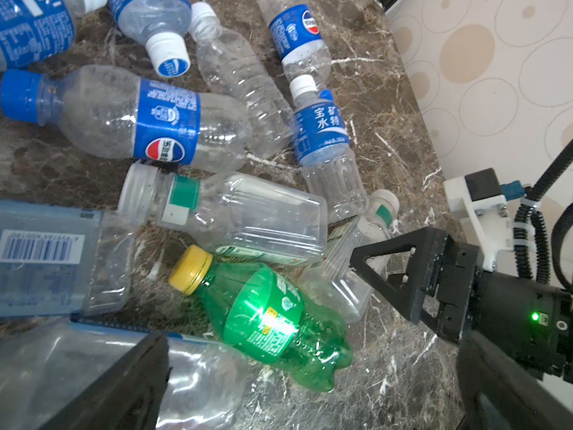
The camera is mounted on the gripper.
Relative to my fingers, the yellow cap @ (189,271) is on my left.
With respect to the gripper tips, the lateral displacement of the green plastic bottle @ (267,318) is 1.2 inches to the left.
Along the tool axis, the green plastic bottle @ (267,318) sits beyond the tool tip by 3.4 inches.
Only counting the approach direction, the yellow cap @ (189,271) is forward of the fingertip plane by 3.7 inches.
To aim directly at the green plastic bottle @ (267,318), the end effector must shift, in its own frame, down.
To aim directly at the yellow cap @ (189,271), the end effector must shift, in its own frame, down.
